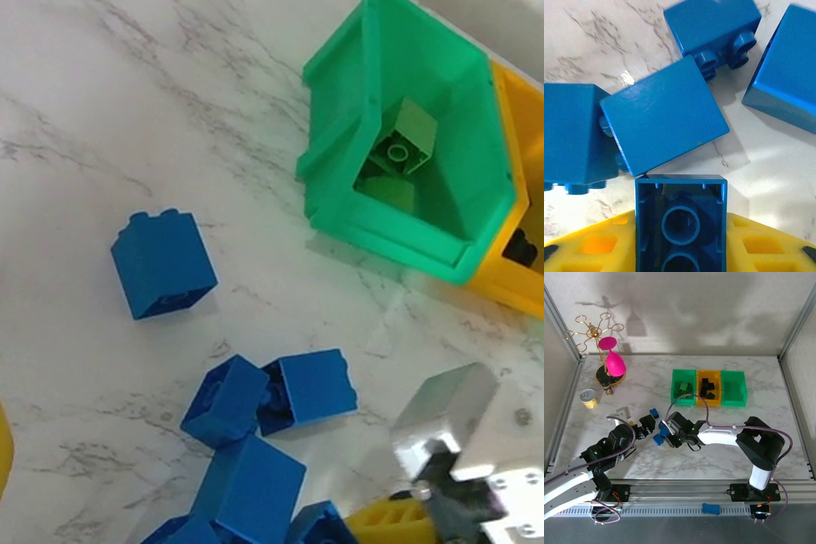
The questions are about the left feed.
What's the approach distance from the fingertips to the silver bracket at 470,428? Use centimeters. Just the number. 5.7
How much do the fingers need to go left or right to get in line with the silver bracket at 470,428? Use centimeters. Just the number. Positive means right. 5.0
